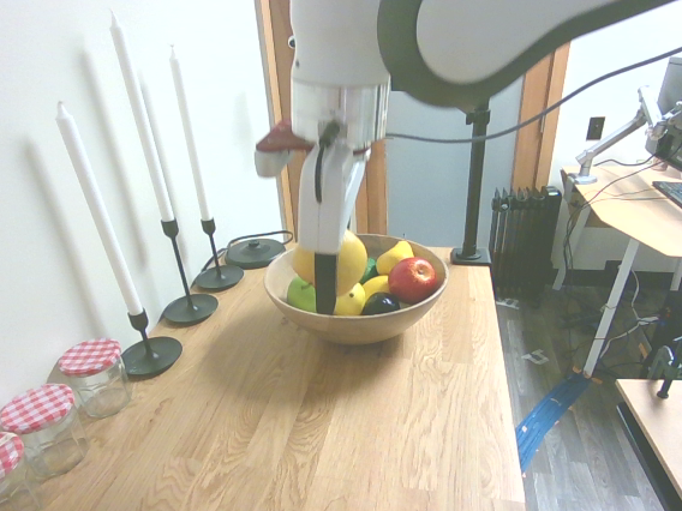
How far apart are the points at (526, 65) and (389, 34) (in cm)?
8.7
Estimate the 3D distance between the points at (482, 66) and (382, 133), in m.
0.149
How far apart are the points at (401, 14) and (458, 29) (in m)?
0.035
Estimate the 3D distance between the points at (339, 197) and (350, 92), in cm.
8.7
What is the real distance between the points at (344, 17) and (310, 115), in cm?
7.8
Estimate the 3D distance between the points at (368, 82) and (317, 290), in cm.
20.5
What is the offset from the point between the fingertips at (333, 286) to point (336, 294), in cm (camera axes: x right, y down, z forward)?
0.4, 0.9, -4.8
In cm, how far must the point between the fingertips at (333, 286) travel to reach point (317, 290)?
4.9
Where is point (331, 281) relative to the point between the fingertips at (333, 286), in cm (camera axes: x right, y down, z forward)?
-0.1, -0.5, -5.9
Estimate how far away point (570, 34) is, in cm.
28.3
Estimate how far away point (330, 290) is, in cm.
48.8
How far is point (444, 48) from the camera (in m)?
0.281
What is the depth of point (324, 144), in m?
0.363
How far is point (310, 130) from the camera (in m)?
0.409
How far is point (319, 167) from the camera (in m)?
0.359
